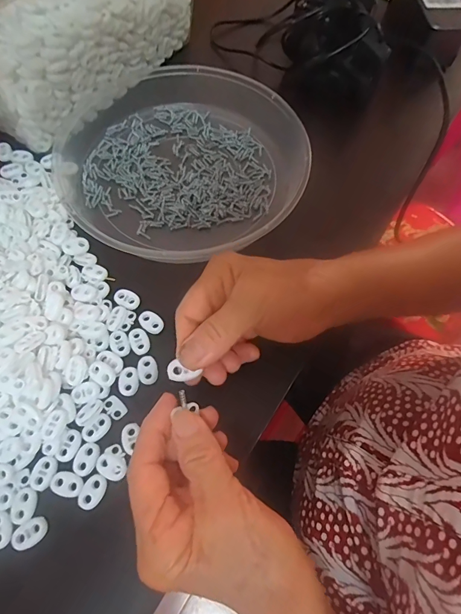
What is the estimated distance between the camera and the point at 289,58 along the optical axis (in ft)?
1.437

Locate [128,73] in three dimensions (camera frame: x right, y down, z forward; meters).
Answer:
(-0.114, -0.260, 0.411)

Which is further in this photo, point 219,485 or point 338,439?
point 338,439

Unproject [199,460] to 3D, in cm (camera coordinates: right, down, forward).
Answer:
(-1.6, 8.0, 19.2)

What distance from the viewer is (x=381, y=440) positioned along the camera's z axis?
1.011 feet

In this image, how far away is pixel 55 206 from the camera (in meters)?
0.345

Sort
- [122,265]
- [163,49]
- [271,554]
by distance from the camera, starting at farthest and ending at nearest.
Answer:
[163,49], [122,265], [271,554]

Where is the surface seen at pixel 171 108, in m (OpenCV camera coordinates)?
(-0.067, -0.223, 0.414)

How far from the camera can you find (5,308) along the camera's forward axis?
0.281 metres

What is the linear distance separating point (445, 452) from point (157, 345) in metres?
0.217

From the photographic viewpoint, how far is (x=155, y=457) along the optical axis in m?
0.197

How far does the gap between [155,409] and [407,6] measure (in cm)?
55.1

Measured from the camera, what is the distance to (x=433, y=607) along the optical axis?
0.658 feet

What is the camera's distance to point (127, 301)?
31.7 centimetres

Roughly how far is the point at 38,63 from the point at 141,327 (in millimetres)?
249

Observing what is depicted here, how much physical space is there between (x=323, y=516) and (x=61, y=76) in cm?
45.7

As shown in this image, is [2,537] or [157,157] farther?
[157,157]

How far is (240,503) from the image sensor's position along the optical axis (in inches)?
7.13

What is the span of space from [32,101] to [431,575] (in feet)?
1.506

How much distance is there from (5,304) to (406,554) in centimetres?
32.7

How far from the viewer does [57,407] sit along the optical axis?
27.1 cm

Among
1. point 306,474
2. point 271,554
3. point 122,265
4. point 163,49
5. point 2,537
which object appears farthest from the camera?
point 163,49
